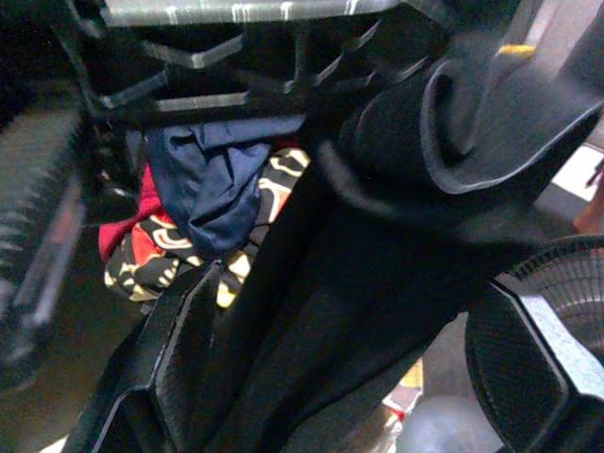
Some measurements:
Operator: Quick check: how far is pixel (x=246, y=258) from pixel (x=212, y=260)? Use inches. Answer in a sentence.
Robot: In the real scene, pixel (x=246, y=258) and pixel (x=212, y=260) are separated by 1.1 in, point to point.
Operator: How far is pixel (x=437, y=305) located from pixel (x=204, y=287)? Use inches. Answer in a sentence.
Robot: The distance of pixel (x=437, y=305) from pixel (x=204, y=287) is about 2.4 in.
Operator: Along the viewing direction, how far away is pixel (x=364, y=323)? Use inches. Answer in a sentence.
Robot: From the viewpoint of this photo, pixel (x=364, y=323) is 4.5 in away.
